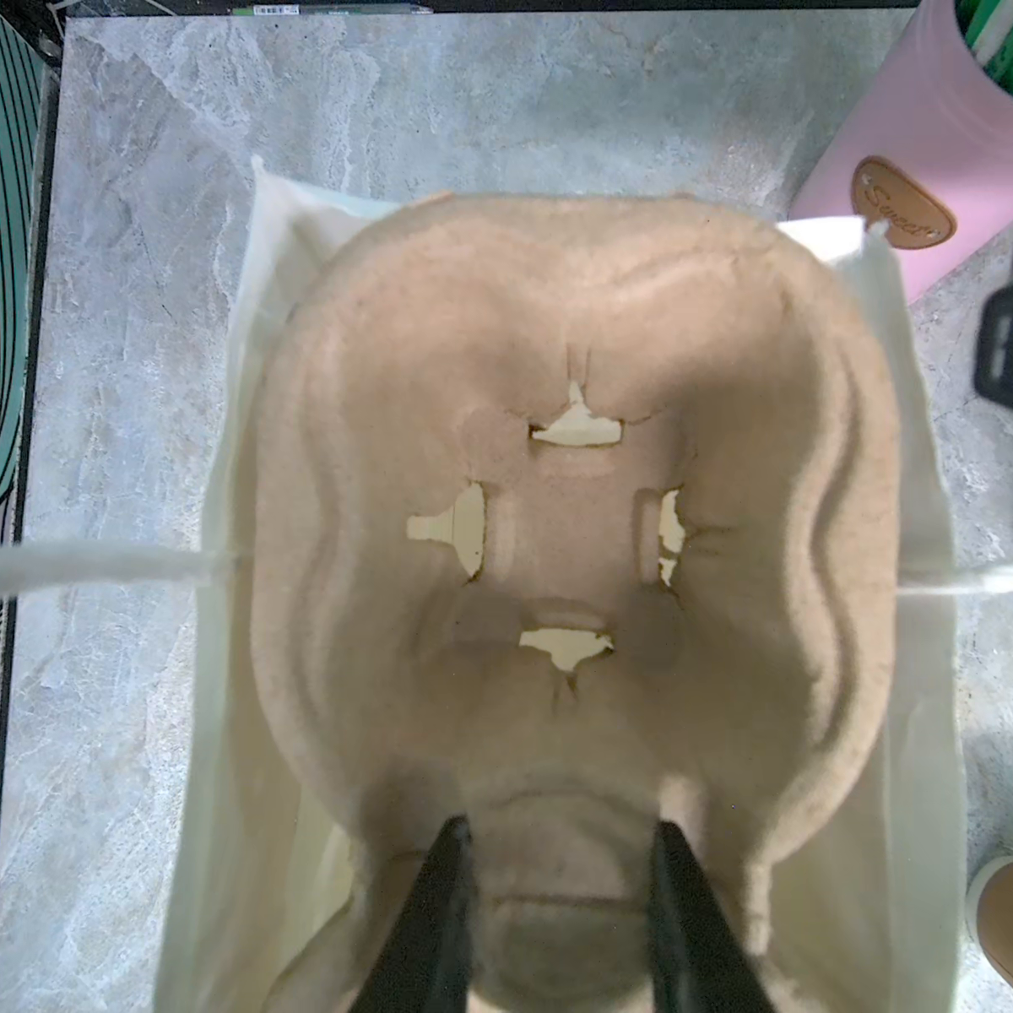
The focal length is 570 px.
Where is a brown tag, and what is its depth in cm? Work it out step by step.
Pixel: (903, 216)
Opposite edges: (853, 173), (942, 243)
Size in pixels = √((942 − 853)² + (243 − 173)²) = 113 px
Physical size ≈ 5.7 cm
Distance = focal length × physical size ÷ size in pixels = 570 × 5.7 ÷ 113 = 28.8 cm
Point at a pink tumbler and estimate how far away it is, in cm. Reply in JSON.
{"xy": [885, 115], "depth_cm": 27.4}
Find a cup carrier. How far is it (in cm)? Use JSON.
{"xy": [568, 351], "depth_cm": 10.7}
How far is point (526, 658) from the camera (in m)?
0.121
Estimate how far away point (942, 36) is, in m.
0.234
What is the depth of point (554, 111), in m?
0.393
